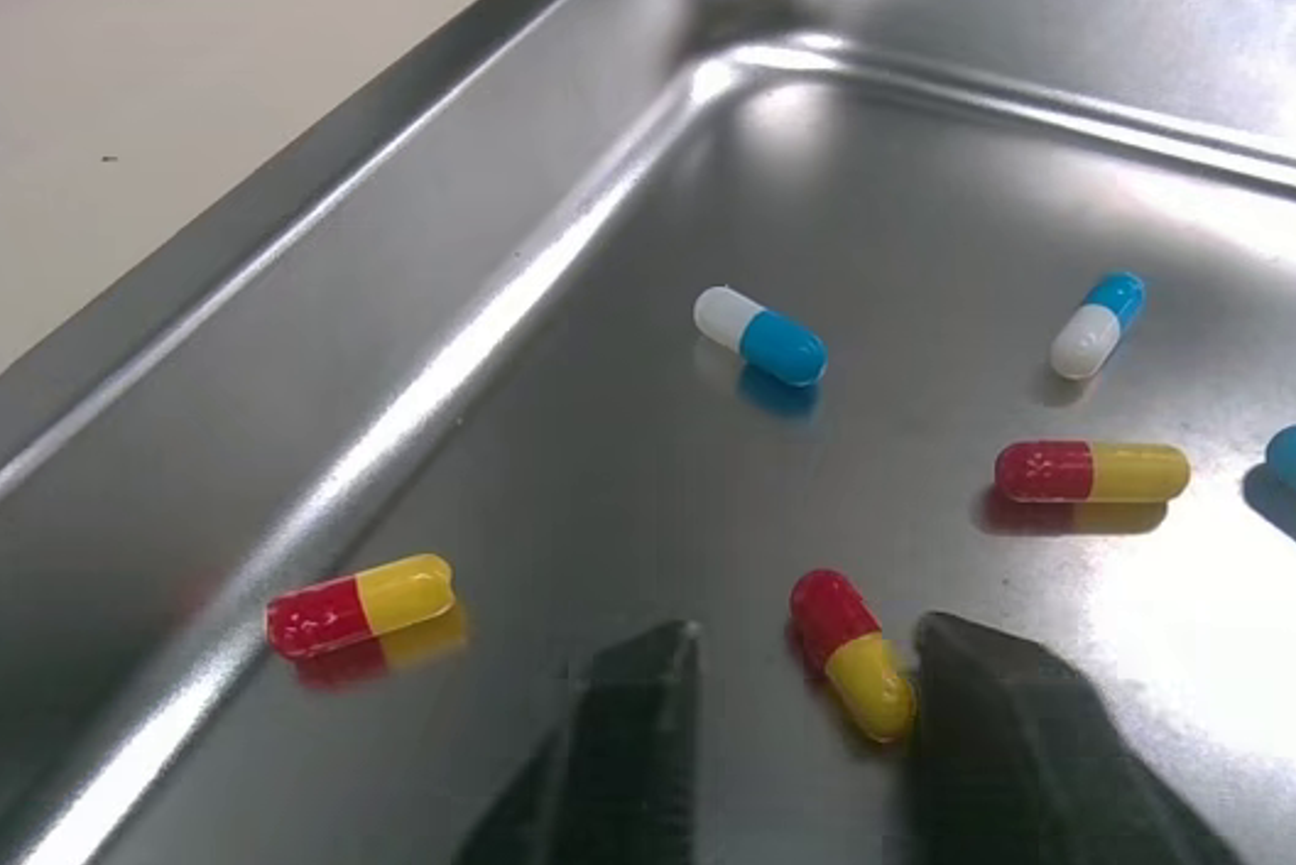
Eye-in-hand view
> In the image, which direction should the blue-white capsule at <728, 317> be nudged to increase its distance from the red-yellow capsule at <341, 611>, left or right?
right
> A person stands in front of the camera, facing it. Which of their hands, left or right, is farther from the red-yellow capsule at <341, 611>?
left
